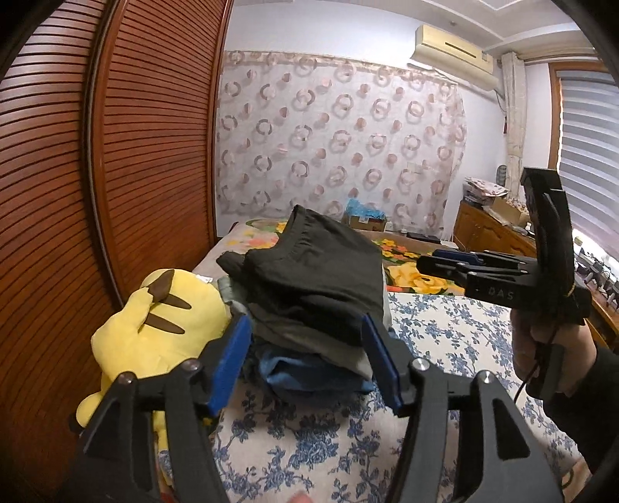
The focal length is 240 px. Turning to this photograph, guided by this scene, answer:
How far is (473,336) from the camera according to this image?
1.067ft

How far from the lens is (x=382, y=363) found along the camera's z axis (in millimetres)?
85

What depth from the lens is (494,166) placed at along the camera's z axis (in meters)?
1.754

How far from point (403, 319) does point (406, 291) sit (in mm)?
627

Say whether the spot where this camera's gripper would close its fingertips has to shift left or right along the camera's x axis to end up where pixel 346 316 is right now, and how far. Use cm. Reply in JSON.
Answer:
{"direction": "right", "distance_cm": 2.9}

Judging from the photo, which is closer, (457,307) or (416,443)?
(416,443)

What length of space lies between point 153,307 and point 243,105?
191.1 centimetres

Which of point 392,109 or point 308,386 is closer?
point 308,386

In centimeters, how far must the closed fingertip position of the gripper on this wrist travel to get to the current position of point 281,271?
6.1

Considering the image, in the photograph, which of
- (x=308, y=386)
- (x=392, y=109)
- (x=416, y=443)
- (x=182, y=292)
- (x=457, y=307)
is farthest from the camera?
(x=392, y=109)

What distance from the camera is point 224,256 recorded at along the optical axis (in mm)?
199

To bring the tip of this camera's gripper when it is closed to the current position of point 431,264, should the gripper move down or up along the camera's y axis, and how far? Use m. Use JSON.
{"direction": "up", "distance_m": 0.027}

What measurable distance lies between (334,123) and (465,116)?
1.303 metres

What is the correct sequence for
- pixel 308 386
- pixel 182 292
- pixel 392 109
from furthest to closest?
1. pixel 392 109
2. pixel 182 292
3. pixel 308 386

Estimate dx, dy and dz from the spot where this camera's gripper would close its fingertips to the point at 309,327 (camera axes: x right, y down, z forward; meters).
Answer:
(0.002, 0.019, 0.045)

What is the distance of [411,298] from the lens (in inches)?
16.37

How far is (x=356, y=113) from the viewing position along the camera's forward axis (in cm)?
169.9

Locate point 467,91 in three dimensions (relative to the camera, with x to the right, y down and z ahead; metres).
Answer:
(1.518, -1.566, 1.444)

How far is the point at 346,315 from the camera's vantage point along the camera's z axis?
0.168 meters

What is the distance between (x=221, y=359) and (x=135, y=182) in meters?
0.701

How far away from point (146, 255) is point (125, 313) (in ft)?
1.238

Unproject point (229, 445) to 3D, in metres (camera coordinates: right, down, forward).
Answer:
(-0.075, 0.183, 0.167)

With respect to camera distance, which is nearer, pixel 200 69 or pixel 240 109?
pixel 200 69

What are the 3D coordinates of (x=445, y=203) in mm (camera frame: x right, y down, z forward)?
(1311, -510, 1944)

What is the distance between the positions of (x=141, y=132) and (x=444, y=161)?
2.207 meters

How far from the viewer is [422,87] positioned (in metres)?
1.505

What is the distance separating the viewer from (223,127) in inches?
69.34
